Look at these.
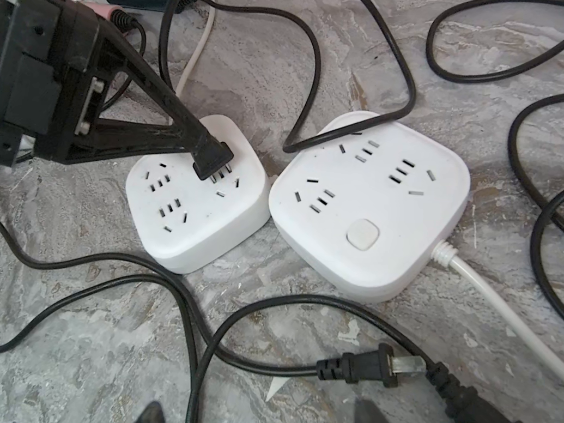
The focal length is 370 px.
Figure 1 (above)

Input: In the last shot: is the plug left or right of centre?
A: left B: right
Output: B
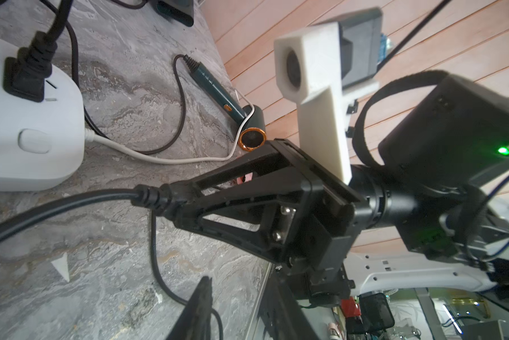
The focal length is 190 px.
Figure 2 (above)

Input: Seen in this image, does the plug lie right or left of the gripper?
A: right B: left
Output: B
